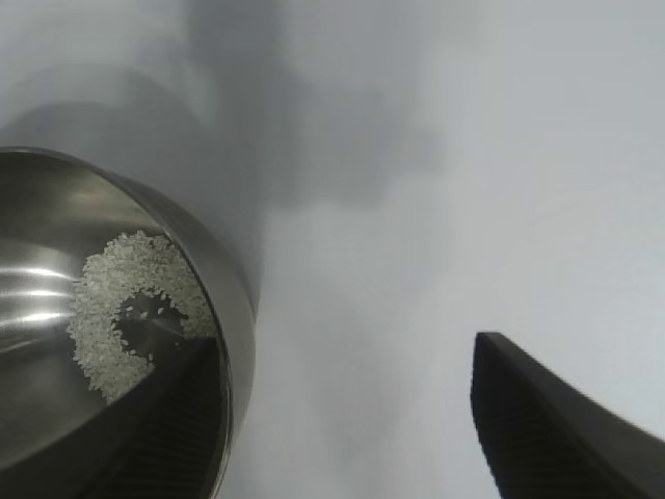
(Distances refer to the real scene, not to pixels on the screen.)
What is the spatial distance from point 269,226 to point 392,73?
4.33 inches

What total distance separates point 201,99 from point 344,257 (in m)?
0.127

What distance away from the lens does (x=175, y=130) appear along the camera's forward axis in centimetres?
32.1

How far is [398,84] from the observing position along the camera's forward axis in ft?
0.957

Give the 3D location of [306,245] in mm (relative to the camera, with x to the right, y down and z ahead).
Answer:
(-17, 4, 307)

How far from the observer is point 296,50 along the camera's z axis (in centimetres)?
30.3

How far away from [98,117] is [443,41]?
211 millimetres

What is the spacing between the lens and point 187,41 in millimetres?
317

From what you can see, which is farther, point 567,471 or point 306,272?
point 306,272

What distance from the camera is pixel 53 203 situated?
0.989ft

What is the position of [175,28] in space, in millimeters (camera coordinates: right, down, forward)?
(-95, -124, 318)

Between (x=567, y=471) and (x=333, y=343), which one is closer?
(x=567, y=471)

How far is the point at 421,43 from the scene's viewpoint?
0.946 ft

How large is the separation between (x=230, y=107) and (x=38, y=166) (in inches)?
4.16

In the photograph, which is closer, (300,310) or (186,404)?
(186,404)

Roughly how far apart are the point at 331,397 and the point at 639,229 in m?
0.186

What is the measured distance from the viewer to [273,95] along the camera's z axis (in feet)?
1.007

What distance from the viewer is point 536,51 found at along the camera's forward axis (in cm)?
27.6

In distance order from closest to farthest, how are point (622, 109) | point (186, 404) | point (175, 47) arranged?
point (186, 404), point (622, 109), point (175, 47)

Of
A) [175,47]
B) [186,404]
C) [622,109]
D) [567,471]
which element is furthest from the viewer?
[175,47]

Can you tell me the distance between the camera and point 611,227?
27.2cm

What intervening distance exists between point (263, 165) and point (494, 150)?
0.129m

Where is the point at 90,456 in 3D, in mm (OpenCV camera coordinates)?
(-34, 30, 74)
